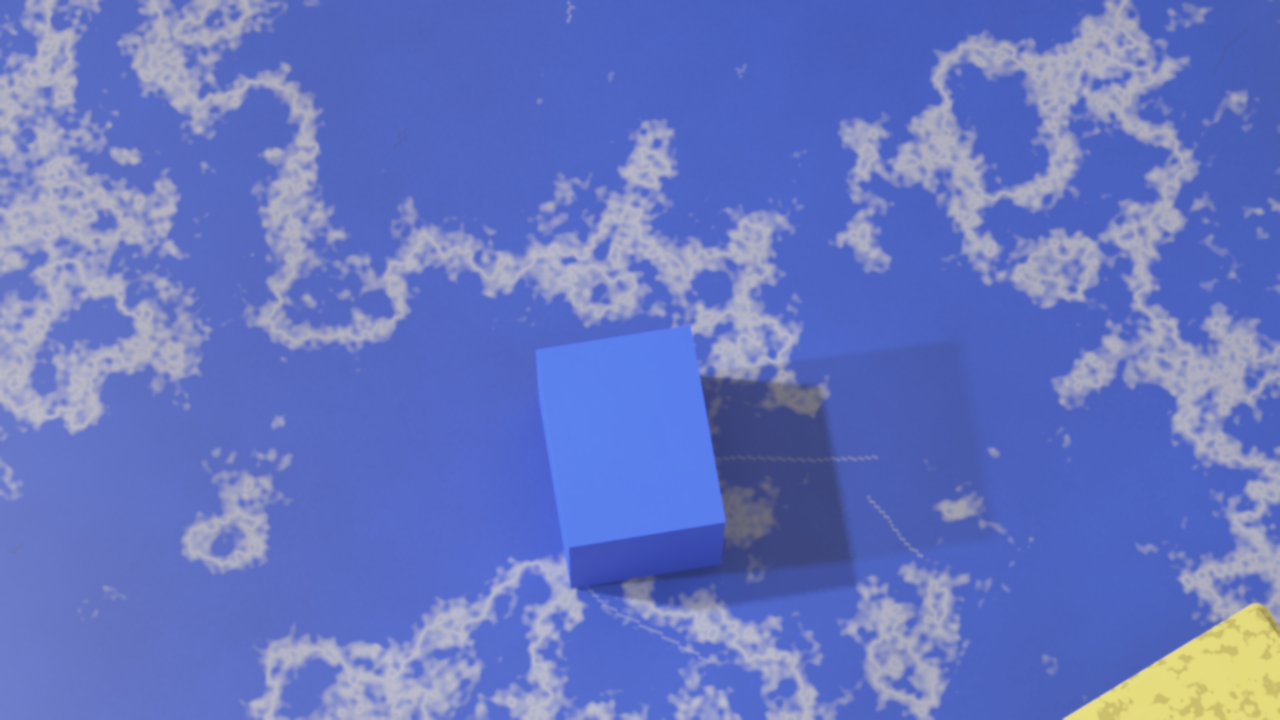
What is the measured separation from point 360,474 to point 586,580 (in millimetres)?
59

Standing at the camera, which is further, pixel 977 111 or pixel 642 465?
pixel 977 111

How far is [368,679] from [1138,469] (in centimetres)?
18.5

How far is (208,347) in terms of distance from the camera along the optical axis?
3.380ft

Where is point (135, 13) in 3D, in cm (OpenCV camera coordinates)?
(-12.0, -8.3, 105.1)

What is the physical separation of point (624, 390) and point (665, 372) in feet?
0.033

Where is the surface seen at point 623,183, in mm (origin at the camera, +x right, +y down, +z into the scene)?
(-4, -42, 1041)

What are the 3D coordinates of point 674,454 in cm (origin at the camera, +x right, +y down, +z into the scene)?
(0.8, 2.1, 97.9)

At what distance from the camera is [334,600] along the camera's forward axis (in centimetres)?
101.5

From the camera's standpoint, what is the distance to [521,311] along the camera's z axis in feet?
3.389

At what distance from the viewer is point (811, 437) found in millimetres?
1026

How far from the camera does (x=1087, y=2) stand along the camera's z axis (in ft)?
3.457

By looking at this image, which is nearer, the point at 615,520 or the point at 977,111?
the point at 615,520

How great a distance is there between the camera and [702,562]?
39.86 inches

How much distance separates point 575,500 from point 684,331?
0.046 meters

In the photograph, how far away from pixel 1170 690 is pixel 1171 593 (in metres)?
0.045

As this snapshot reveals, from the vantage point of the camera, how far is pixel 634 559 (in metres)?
0.997

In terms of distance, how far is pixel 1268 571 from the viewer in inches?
40.08

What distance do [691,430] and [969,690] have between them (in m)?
0.093

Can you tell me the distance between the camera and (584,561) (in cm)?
99.0
